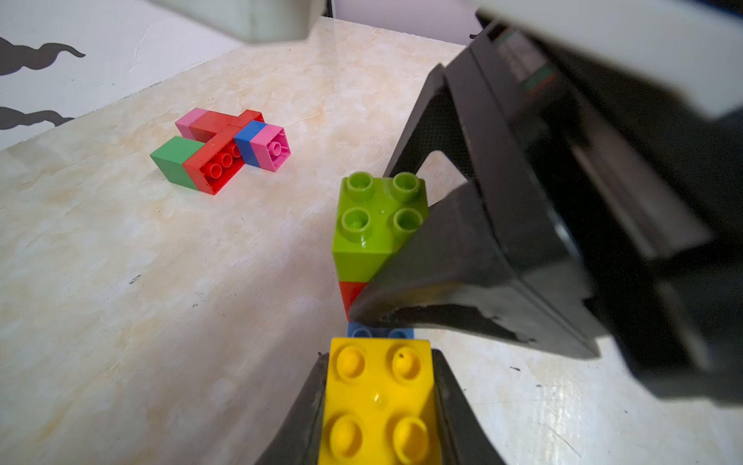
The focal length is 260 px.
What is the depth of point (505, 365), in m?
0.166
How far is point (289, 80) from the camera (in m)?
0.400
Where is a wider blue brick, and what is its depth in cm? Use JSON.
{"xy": [251, 130], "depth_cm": 26.5}
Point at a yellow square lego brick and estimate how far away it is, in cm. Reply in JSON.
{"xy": [380, 409], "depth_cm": 7.3}
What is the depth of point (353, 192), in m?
0.087
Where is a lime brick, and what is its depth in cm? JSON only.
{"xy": [383, 205], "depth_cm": 8.8}
